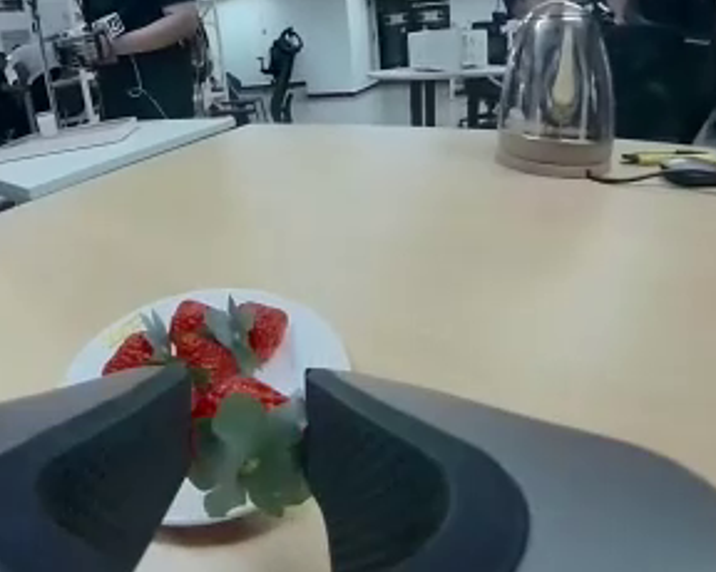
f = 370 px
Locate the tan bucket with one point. I don't see any tan bucket in this image.
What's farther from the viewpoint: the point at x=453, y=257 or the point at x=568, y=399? The point at x=453, y=257 is further.
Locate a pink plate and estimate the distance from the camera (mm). I can't see the pink plate here.
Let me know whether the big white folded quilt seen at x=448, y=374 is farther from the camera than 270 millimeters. There isn't a big white folded quilt in this view.
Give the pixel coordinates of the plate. x=312, y=339
